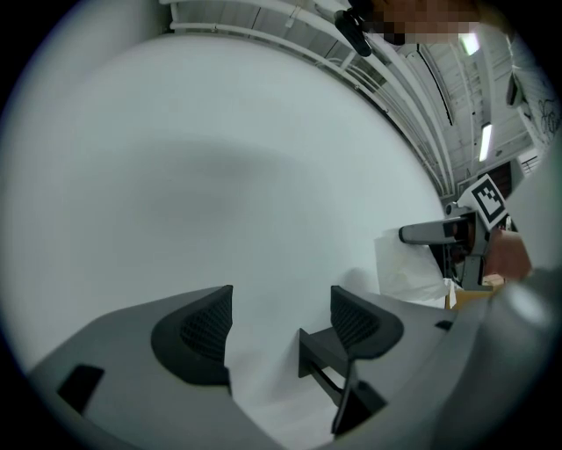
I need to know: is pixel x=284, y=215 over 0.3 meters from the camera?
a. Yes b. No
b. No

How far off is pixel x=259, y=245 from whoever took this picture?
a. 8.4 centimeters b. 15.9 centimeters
b. 15.9 centimeters

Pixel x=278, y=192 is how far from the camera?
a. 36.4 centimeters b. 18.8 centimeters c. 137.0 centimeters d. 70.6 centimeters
b. 18.8 centimeters

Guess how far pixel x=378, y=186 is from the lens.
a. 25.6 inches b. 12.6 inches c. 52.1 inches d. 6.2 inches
b. 12.6 inches

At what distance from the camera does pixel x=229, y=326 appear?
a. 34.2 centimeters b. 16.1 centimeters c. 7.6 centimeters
c. 7.6 centimeters

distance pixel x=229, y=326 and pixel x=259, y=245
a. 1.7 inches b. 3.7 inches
b. 3.7 inches

